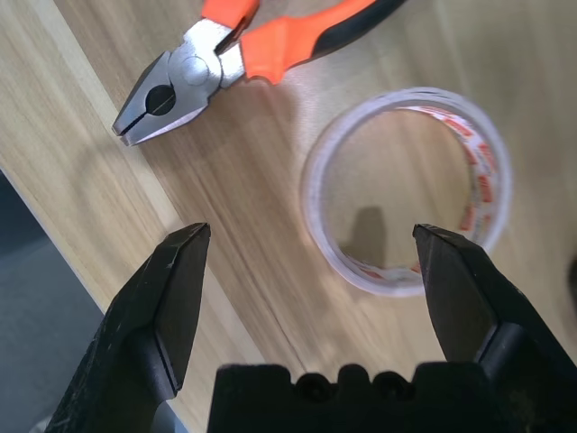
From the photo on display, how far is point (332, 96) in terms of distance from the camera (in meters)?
0.148

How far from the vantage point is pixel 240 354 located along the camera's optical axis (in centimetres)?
17.2

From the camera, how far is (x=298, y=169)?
0.154 m

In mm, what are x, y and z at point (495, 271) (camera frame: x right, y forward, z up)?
(54, 91, -15)

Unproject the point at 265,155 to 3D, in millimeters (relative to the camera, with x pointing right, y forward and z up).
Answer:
(-8, 152, 25)

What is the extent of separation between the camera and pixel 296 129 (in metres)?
0.150

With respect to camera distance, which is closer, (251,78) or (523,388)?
(523,388)

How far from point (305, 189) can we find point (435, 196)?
6.0 centimetres

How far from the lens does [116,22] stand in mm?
136

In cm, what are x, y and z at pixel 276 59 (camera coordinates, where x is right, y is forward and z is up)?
(-0.3, 13.1, 5.7)

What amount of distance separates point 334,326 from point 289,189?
71 mm

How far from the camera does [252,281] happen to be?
16.4 centimetres

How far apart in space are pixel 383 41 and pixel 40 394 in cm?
99.6

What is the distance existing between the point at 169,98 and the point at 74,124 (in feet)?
0.143

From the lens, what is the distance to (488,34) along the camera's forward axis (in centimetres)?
14.8

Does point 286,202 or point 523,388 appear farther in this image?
point 286,202

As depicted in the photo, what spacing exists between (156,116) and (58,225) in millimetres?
67

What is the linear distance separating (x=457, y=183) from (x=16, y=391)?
1007 mm

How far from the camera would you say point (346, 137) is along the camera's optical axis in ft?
0.499

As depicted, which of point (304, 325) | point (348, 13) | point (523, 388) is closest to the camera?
point (523, 388)

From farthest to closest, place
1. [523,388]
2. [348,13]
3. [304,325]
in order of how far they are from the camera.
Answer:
1. [304,325]
2. [348,13]
3. [523,388]

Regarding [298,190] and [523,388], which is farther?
[298,190]

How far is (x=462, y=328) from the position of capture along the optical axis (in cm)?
9.1
